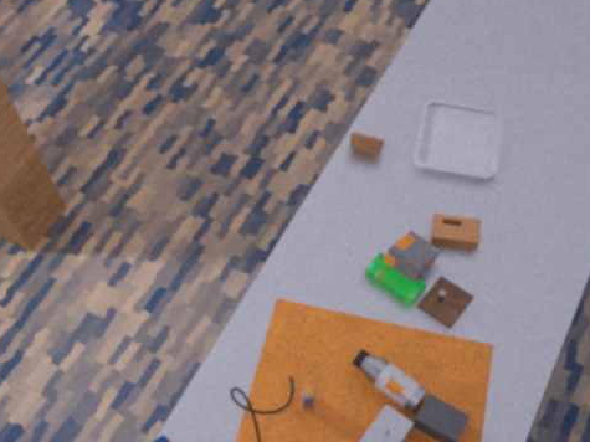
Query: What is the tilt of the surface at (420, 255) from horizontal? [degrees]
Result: 21
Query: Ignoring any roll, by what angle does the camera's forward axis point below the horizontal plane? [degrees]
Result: 57
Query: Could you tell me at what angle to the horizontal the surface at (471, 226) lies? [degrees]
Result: 0
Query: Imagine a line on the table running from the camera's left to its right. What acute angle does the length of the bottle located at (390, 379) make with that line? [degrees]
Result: 40
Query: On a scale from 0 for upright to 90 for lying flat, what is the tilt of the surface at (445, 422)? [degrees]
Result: 90
